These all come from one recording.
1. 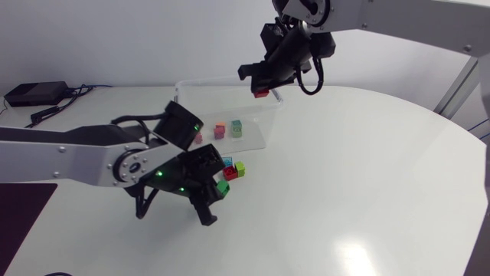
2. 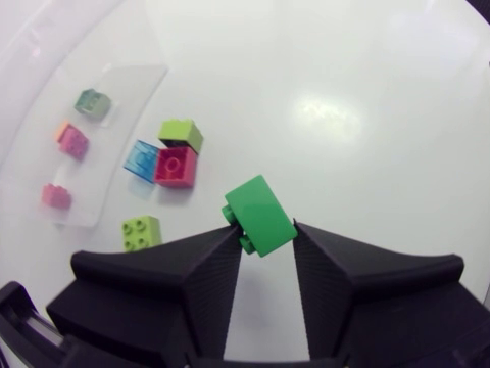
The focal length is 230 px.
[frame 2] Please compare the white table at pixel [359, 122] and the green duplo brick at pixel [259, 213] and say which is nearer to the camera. The green duplo brick.
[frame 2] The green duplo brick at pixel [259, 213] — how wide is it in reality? 18 millimeters.
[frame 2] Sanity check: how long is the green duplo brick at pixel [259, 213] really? 30 millimeters.
